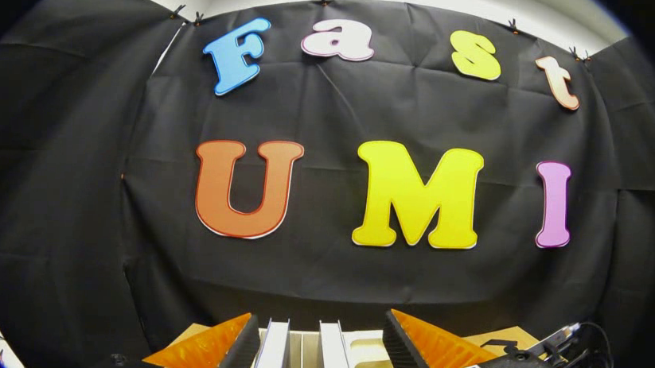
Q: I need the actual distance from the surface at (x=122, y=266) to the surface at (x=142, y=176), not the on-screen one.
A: Around 11.5 in.
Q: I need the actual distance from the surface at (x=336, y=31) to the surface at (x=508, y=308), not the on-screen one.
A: Around 45.1 in.
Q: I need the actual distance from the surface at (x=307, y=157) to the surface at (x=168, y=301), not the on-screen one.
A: Around 23.9 in.
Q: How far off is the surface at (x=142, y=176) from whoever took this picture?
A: Around 21.7 in.
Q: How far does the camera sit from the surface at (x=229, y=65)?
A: Around 26.4 in.
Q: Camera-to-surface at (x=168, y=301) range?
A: Around 21.1 in.
